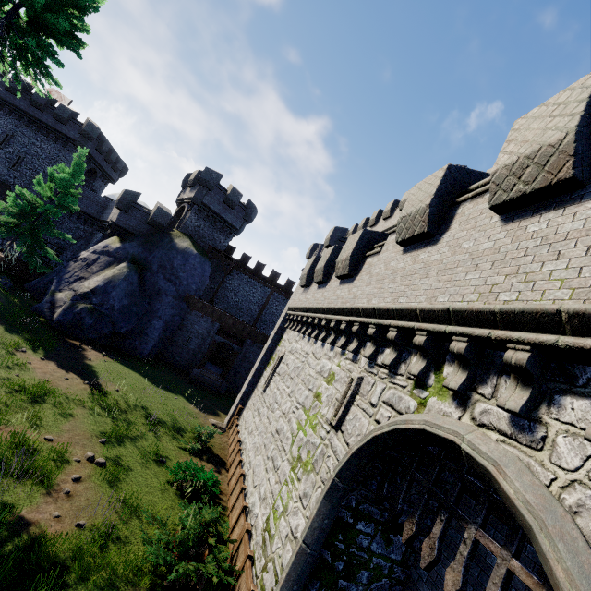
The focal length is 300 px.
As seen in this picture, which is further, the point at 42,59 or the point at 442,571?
the point at 42,59

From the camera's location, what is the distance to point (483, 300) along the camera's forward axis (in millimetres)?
4660

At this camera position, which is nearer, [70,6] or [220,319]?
[70,6]

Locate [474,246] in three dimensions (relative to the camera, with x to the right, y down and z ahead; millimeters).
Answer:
(3347, -925, 5535)

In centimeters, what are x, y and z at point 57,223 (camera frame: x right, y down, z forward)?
(-2804, -855, 3484)

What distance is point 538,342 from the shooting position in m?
3.63

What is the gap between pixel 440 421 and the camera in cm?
461

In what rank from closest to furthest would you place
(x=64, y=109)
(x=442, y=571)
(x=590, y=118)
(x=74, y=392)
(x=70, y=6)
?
1. (x=590, y=118)
2. (x=442, y=571)
3. (x=74, y=392)
4. (x=70, y=6)
5. (x=64, y=109)

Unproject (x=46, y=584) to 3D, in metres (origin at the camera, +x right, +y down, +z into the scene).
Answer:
(-5.05, 5.87, 5.99)

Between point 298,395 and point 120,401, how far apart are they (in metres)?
9.47

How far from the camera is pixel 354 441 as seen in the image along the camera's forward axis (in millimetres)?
6613

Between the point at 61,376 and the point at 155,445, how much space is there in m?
6.00

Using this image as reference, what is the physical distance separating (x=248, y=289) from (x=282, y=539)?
90.0ft

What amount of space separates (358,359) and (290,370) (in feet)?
19.2

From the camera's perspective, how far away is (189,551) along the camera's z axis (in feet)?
26.5

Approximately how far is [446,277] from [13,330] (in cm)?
2065

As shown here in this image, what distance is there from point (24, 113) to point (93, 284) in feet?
87.0

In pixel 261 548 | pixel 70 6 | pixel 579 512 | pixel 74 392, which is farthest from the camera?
pixel 70 6

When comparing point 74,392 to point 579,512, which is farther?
point 74,392

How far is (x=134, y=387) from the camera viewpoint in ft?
54.5

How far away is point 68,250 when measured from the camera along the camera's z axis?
33.3 meters

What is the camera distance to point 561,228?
406cm

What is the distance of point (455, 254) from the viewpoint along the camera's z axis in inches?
233
